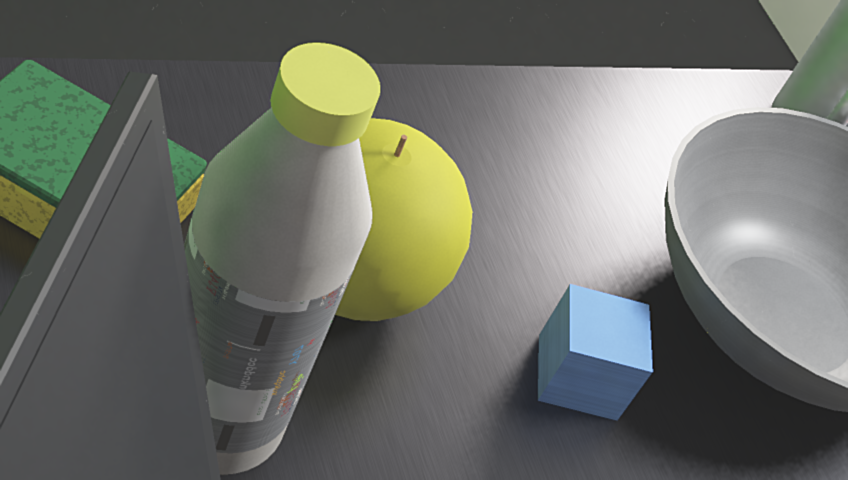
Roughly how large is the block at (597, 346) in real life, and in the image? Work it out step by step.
Actual size ≈ 5.0 cm
Endpoints: (581, 410), (610, 295)
Size in pixels = sqrt((610 - 581)^2 + (410 - 295)^2) = 119 px
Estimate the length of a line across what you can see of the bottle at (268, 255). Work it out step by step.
Actual size ≈ 5.4 cm
Endpoints: (190, 223), (345, 287)
Size in pixels = sqrt((345 - 190)^2 + (287 - 223)^2) = 168 px
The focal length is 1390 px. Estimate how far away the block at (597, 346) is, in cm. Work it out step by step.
Distance from the camera = focal length * actual size / size in pixels = 1390 * 5.0 / 119 = 58.4 cm
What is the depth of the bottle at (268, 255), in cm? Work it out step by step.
Distance from the camera = focal length * actual size / size in pixels = 1390 * 5.4 / 168 = 44.7 cm
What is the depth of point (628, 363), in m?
0.563
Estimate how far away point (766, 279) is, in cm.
67.1
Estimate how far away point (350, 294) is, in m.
0.540
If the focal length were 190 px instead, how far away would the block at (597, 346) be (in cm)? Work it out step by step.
Distance from the camera = focal length * actual size / size in pixels = 190 * 5.0 / 119 = 8.0 cm
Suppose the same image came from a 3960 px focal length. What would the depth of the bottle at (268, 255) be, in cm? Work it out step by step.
Distance from the camera = focal length * actual size / size in pixels = 3960 * 5.4 / 168 = 127.3 cm
